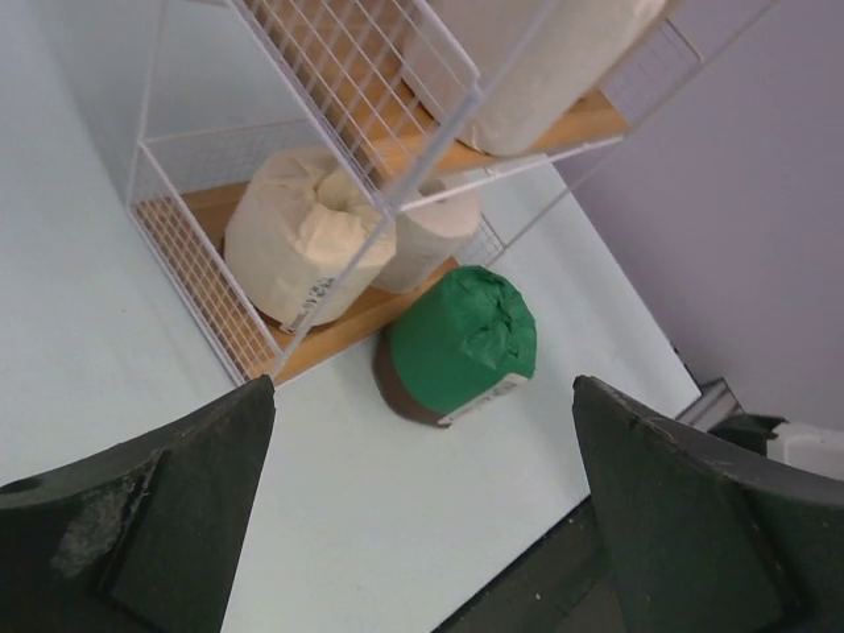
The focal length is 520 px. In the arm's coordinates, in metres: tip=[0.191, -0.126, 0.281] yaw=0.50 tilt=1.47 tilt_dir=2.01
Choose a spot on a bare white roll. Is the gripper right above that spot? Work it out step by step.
Bare white roll: pixel (303, 218)
Where the gripper would land: (214, 534)
Gap right in the image ≈ -0.007 m, ignoring height (the point only appears right of the landing spot because of the viewpoint)
Gap up in the image ≈ 0.179 m
Image right, in the arm's axes = (cos(yaw), sin(yaw)) = (cos(0.50), sin(0.50)) = (0.878, 0.479)
Image up, in the arm's axes = (-sin(yaw), cos(yaw)) = (-0.479, 0.878)
Move = gap right × image right + gap up × image up = -0.007 × (0.878, 0.479) + 0.179 × (-0.479, 0.878) = (-0.092, 0.154) m
Target = tip + move = (0.191, -0.126) + (-0.092, 0.154) = (0.099, 0.028) m
Distance to move = √((-0.092)² + 0.154²) = 0.179 m
Lined up (within 0.02 m)? 0.179 ≥ 0.02, so no
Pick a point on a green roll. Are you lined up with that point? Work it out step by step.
Green roll: pixel (462, 348)
Where the gripper would land: (214, 534)
Gap right in the image ≈ 0.134 m
Gap up in the image ≈ 0.129 m
Image right, in the arm's axes = (cos(yaw), sin(yaw)) = (cos(0.50), sin(0.50)) = (0.878, 0.479)
Image up, in the arm's axes = (-sin(yaw), cos(yaw)) = (-0.479, 0.878)
Move = gap right × image right + gap up × image up = 0.134 × (0.878, 0.479) + 0.129 × (-0.479, 0.878) = (0.056, 0.177) m
Target = tip + move = (0.191, -0.126) + (0.056, 0.177) = (0.247, 0.051) m
Distance to move = √(0.056² + 0.177²) = 0.186 m
Lined up (within 0.02 m)? 0.186 ≥ 0.02, so no
